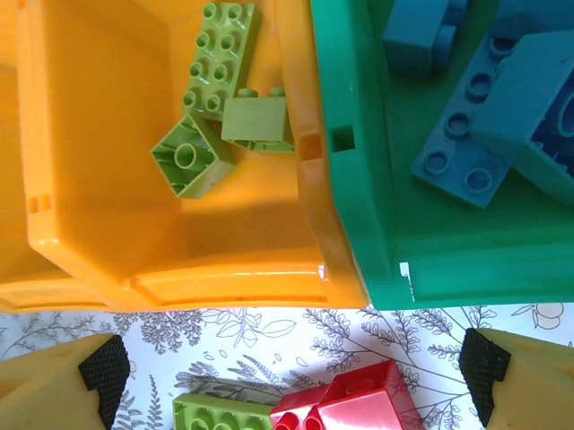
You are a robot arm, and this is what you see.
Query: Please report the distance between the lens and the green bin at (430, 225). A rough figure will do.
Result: 15 centimeters
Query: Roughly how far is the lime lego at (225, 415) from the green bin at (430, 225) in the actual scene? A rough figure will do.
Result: 15 centimeters
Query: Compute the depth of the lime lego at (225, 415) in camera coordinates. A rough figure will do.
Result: 19 centimeters
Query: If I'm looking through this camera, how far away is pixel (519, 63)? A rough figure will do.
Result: 10 centimeters
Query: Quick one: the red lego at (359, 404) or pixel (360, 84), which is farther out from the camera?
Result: The red lego at (359, 404)
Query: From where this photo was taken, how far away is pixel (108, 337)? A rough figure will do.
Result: 9 centimeters
